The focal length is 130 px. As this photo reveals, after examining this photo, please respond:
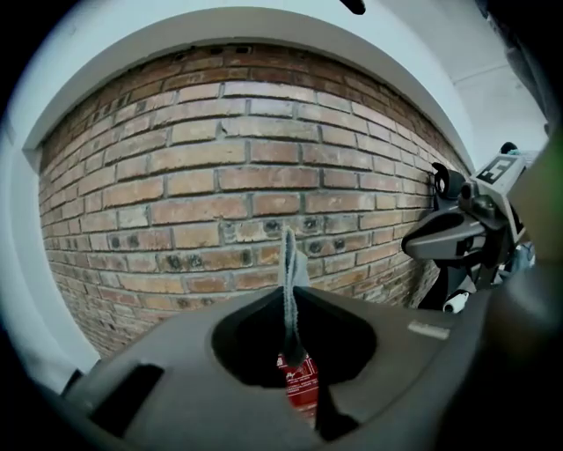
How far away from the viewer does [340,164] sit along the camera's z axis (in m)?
0.315

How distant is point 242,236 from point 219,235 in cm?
5.1

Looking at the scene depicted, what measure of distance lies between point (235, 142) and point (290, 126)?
0.440 feet

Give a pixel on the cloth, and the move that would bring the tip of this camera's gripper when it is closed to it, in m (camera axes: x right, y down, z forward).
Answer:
(288, 278), offset (-0.004, -0.009, -0.008)

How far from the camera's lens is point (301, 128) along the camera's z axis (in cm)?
27.8

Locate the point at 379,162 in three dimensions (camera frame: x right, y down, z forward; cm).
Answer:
(30.4, -19.5, 34.4)

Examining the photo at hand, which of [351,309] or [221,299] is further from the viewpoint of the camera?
[221,299]

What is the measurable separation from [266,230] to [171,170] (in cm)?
25.8

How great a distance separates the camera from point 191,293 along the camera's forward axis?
277 mm

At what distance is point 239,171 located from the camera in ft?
0.871

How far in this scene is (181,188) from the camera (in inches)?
9.50

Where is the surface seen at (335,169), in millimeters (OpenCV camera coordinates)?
(134, -140, 314)

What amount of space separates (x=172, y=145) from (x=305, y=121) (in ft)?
1.041

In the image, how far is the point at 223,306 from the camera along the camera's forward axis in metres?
0.069

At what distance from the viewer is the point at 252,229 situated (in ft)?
0.953

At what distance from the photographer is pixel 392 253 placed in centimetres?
42.2

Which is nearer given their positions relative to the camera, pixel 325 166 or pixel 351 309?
pixel 351 309

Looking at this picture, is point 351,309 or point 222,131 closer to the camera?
point 351,309
